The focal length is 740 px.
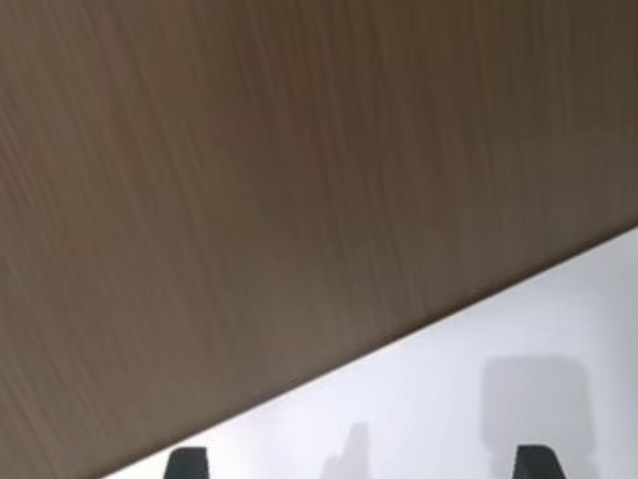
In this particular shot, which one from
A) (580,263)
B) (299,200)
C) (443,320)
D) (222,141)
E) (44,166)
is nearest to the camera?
(44,166)

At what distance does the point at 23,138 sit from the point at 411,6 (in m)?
0.200

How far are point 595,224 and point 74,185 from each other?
13.14 inches

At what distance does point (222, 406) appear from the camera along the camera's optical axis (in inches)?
16.06

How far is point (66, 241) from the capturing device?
0.345 m

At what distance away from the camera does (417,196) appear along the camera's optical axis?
425 mm

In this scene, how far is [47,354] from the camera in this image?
1.170 ft

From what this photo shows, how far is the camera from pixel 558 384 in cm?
35.1

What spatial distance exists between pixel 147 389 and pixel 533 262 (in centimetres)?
25.7

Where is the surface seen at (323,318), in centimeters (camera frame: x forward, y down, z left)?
(42.1, 4.5, -0.3)

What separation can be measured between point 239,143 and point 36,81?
0.313 ft

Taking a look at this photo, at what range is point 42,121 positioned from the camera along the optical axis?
32.6 centimetres

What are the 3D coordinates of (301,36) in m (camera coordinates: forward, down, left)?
(0.368, -0.097, 0.008)

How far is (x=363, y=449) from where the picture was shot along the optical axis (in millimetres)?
330

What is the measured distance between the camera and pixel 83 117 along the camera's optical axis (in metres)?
0.334

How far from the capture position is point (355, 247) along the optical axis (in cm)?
41.6

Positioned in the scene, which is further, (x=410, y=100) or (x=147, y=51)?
(x=410, y=100)

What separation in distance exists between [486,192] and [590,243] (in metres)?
0.101

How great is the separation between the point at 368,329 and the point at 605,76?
0.213 m

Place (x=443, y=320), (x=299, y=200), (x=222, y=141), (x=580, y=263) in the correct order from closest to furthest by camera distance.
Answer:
(x=222, y=141)
(x=299, y=200)
(x=443, y=320)
(x=580, y=263)

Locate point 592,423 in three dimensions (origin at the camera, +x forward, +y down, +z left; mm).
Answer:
(319, 82, -122)

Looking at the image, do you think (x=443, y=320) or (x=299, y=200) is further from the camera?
(x=443, y=320)

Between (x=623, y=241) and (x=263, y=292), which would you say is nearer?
(x=263, y=292)
